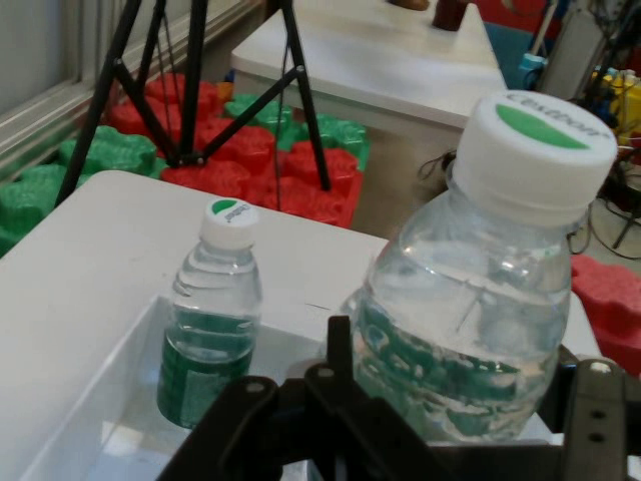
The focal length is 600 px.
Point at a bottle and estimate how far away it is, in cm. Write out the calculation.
Position in the image: (210, 335)
Edge pixels: (172, 307), (258, 321)
Apparent size = √((258 - 172)² + (321 - 307)²) = 87 px
Actual size ≈ 5.3 cm
Distance from the camera = focal length · actual size / apparent size = 600 · 5.3 / 87 = 36.6 cm
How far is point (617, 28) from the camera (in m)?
1.935
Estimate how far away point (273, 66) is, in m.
1.148
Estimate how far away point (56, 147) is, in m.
0.875
